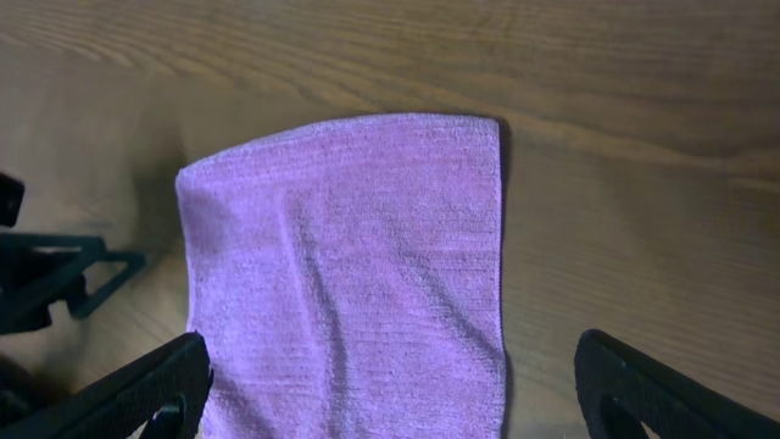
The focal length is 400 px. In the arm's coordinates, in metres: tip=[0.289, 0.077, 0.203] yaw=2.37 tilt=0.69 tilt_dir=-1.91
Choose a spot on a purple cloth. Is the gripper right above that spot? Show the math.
Purple cloth: pixel (343, 212)
Going straight down, the gripper lands at: (481, 317)
Error right in the picture ≈ -0.113 m
Error up in the picture ≈ 0.084 m
Picture right, in the arm's axes = (cos(yaw), sin(yaw)) = (cos(2.37), sin(2.37)) = (-0.717, 0.697)
Picture up, in the arm's axes = (-sin(yaw), cos(yaw)) = (-0.697, -0.717)
Move = error right × picture right + error up × picture up = -0.113 × (-0.717, 0.697) + 0.084 × (-0.697, -0.717) = (0.022, -0.139) m
Target = tip + move = (0.289, 0.077) + (0.022, -0.139) = (0.311, -0.062) m
Distance to move = √(0.022² + (-0.139)²) = 0.141 m
Lined up (within 0.02 m)? 0.141 ≥ 0.02, so no
